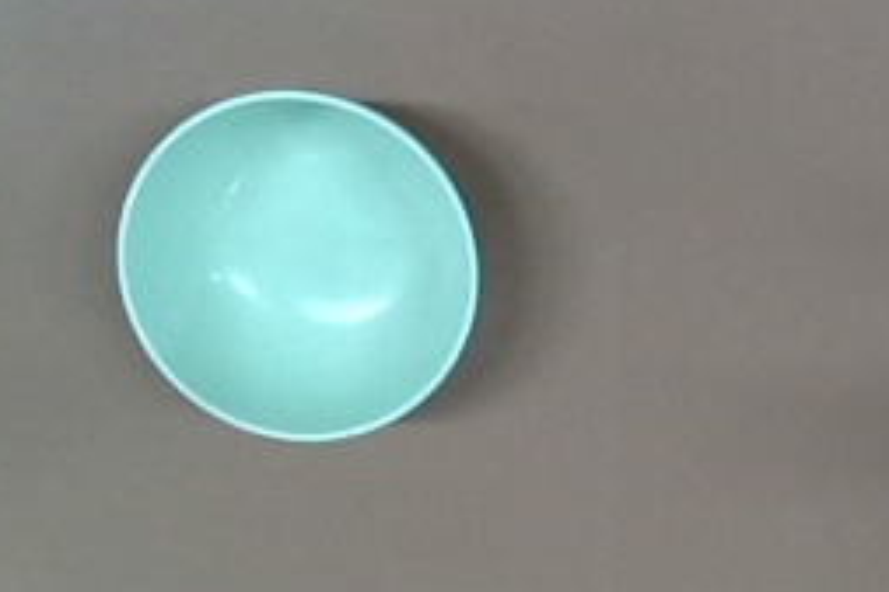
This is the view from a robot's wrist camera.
[request] Estimate how far from the lens the green bowl is.
[reply] 55.2 centimetres
[request] Quick check: width of the green bowl?
[reply] 13.5 centimetres
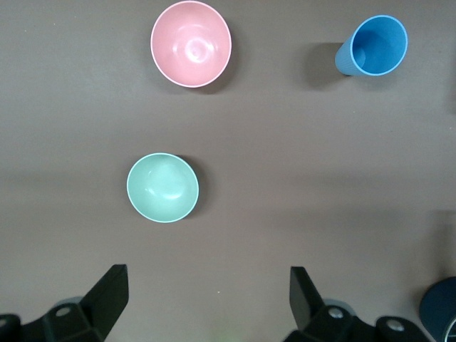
[request] Estimate how far from the lens the green bowl is.
[reply] 56.2 centimetres
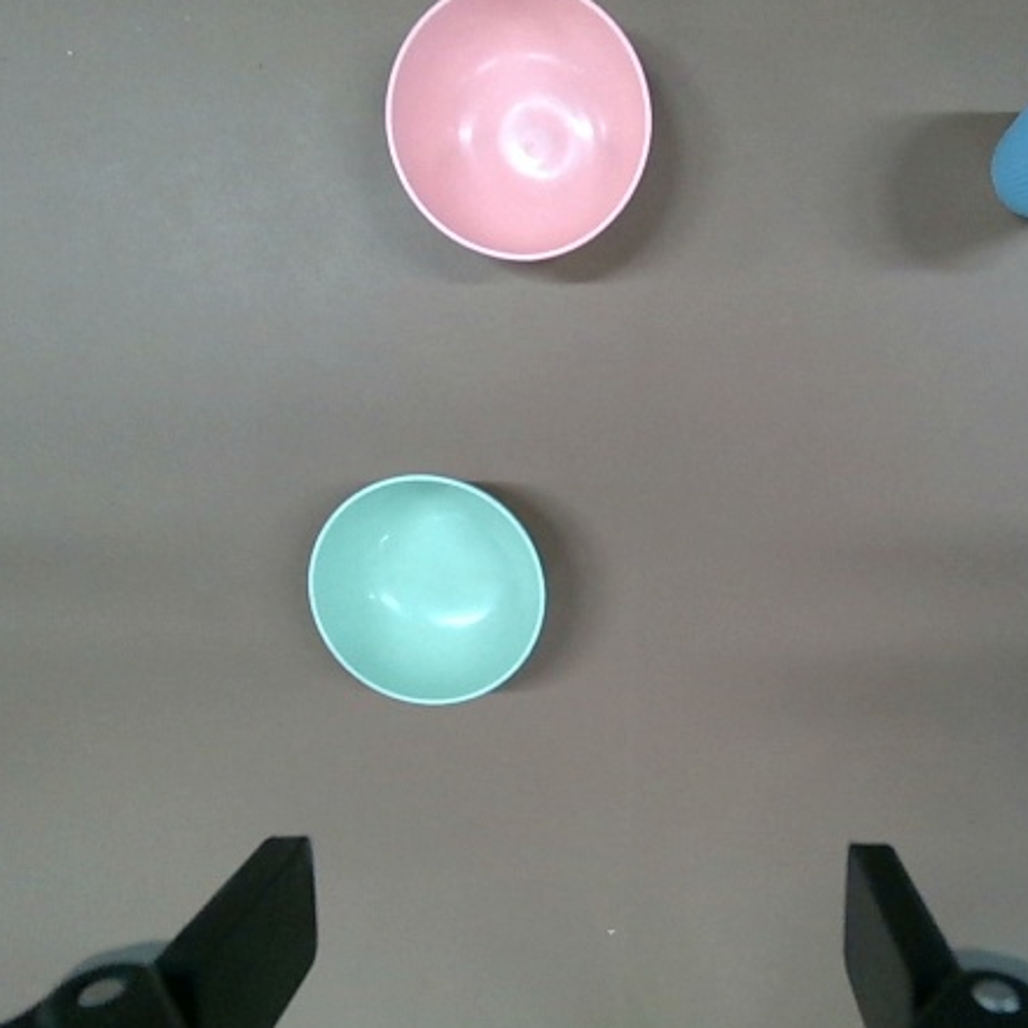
[request] Estimate how far from the lens the green bowl is.
[reply] 56.2 centimetres
